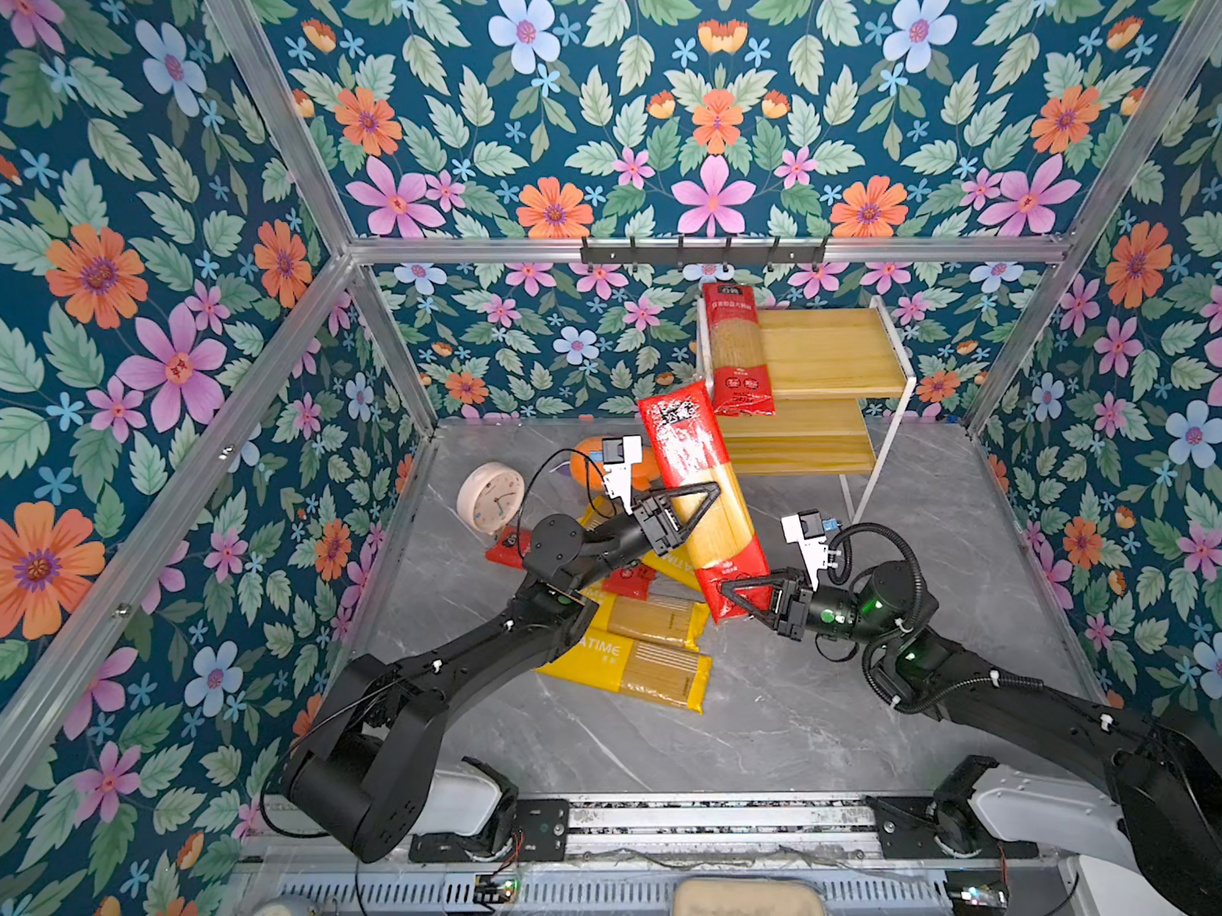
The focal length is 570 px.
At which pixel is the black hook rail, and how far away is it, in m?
(632, 257), 0.933 m
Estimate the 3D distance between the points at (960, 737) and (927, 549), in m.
0.319
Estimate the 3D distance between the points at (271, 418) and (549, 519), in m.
0.502
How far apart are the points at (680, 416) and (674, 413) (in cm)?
0.8
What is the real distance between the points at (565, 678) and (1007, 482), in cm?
94.2
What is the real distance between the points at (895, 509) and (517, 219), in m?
0.845
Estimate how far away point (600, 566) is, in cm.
66.1
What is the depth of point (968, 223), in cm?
92.9
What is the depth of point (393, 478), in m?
1.161
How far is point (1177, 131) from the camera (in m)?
0.767
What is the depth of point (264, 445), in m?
0.798
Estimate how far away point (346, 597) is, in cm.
99.7
